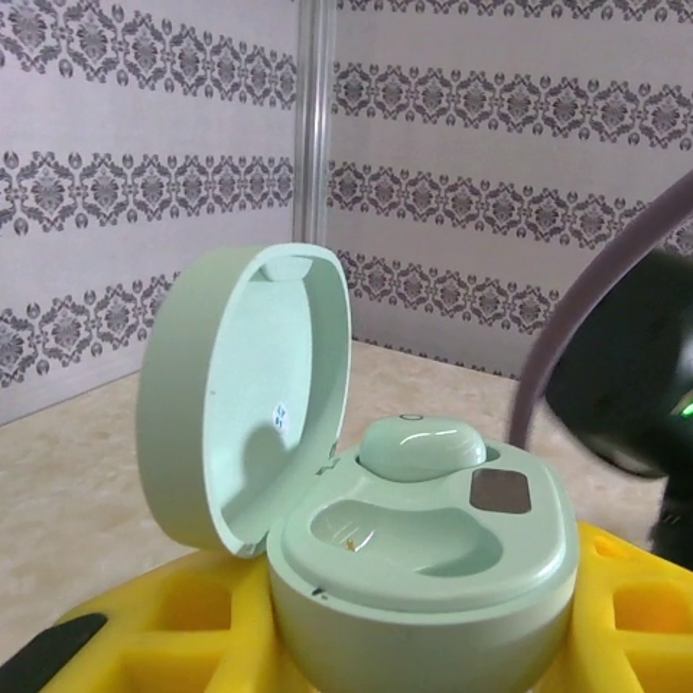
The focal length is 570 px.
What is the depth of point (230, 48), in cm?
67.1
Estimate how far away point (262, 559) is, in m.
0.07
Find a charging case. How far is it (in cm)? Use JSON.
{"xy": [420, 585], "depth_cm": 5.8}
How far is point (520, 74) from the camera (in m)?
0.72
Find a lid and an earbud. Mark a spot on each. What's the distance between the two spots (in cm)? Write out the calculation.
Lid: at (244, 376), depth: about 8.4 cm
Earbud: at (410, 448), depth: about 9.0 cm
Offset across the image: about 2.7 cm
Depth offset = 9.0 - 8.4 = 0.6 cm
Straight-line distance = sqrt(offset across the image^2 + depth offset^2) = sqrt(2.7^2 + 0.6^2) = 2.8 cm
